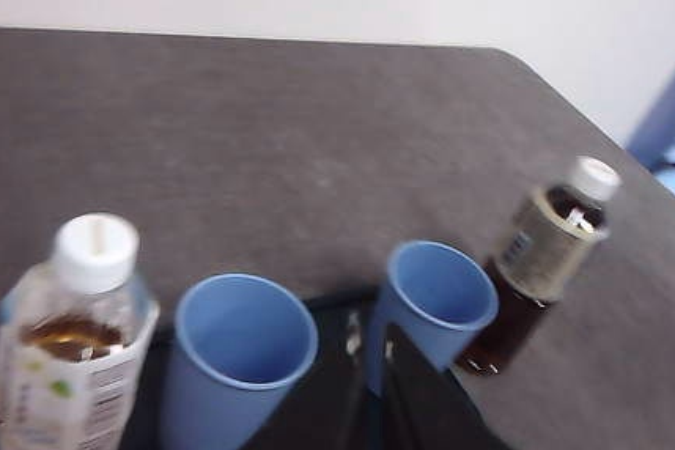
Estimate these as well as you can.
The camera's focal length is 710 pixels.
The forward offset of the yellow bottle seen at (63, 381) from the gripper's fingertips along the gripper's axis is 5.9 inches.
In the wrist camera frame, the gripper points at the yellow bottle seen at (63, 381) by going down.
